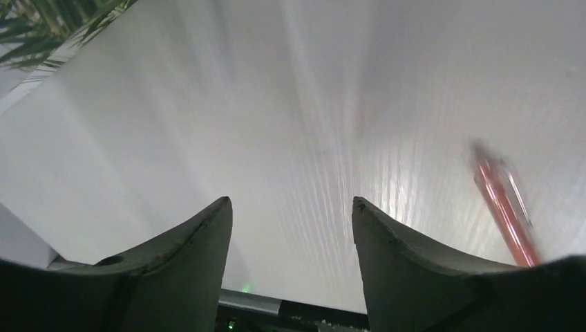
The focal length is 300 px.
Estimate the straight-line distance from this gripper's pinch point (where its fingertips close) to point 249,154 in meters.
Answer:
0.05

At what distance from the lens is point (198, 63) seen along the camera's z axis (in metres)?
0.15

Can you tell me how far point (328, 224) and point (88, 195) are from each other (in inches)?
8.89

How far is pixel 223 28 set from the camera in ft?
0.45

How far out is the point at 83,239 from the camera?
35.0 cm

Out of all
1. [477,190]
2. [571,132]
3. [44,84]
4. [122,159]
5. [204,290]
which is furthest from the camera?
[122,159]

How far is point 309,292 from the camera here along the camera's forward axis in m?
0.29

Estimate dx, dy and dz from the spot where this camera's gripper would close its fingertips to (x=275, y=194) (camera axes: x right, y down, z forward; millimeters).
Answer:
(-11, 1, 54)

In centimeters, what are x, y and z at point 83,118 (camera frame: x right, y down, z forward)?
(-14.7, -3.4, 20.5)

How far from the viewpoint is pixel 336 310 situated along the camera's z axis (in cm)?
30.3

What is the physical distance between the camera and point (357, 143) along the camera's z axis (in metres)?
0.16

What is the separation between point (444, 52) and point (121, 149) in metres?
0.21

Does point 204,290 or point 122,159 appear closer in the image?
point 204,290

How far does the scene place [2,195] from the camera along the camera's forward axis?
324 millimetres

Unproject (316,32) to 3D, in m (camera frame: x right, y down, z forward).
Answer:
(0.010, -0.058, 0.127)

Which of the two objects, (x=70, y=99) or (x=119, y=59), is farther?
(x=70, y=99)

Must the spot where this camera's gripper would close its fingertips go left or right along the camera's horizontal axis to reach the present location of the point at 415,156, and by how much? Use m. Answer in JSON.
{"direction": "right", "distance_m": 0.065}

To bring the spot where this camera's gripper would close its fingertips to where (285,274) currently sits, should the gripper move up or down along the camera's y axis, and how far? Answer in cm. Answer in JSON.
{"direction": "down", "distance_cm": 8.1}

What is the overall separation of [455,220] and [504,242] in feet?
0.10

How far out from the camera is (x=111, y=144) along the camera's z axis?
21.6 cm

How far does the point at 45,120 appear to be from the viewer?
21.7 cm

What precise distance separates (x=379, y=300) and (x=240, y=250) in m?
0.18

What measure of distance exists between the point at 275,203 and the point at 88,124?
5.63 inches

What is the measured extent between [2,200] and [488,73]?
1.533 feet

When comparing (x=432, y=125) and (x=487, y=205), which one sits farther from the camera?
(x=487, y=205)

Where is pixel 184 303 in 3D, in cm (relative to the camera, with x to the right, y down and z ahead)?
(-3.2, 4.0, 8.6)

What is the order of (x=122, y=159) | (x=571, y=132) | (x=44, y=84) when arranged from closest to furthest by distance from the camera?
(x=571, y=132)
(x=44, y=84)
(x=122, y=159)
